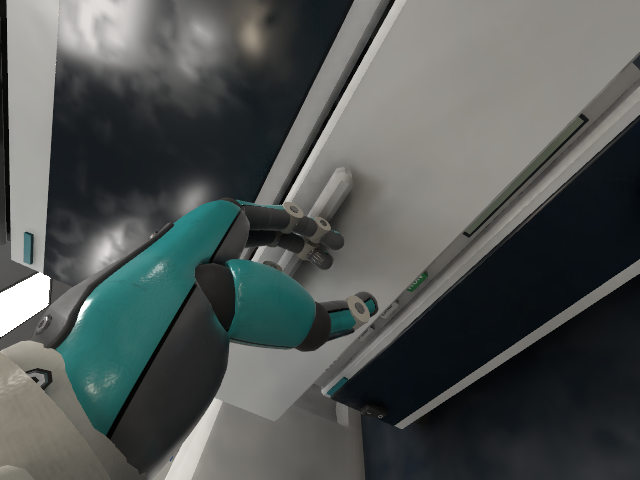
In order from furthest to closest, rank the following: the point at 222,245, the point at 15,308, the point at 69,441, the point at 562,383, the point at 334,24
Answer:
1. the point at 15,308
2. the point at 562,383
3. the point at 334,24
4. the point at 222,245
5. the point at 69,441

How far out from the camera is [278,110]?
168 mm

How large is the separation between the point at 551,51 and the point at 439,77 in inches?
1.83

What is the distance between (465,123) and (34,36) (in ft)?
0.883

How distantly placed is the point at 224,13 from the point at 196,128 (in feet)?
0.229

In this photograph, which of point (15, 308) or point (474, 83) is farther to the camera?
point (15, 308)

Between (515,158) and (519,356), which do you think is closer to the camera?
(515,158)

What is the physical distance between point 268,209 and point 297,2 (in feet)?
0.433

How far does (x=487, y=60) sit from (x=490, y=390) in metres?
0.334

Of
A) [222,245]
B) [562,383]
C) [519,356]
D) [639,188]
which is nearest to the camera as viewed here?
[222,245]

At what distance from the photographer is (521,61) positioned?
11.0 centimetres

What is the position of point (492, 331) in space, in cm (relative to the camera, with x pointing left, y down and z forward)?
(-17.0, 9.0, 24.4)

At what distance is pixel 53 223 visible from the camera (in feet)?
0.726

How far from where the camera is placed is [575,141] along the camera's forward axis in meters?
0.173

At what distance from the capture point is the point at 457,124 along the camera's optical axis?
0.123m

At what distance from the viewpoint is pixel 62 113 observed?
0.585 ft

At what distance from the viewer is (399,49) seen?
11.1 centimetres

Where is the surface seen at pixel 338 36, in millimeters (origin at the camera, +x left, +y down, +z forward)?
(-11, -123, 149)

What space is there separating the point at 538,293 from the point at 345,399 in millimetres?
240

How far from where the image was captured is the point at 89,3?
0.488ft

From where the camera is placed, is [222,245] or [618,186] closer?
[222,245]

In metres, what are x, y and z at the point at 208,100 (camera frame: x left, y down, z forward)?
(0.076, -0.095, 0.168)

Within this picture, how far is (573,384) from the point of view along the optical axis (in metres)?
0.229
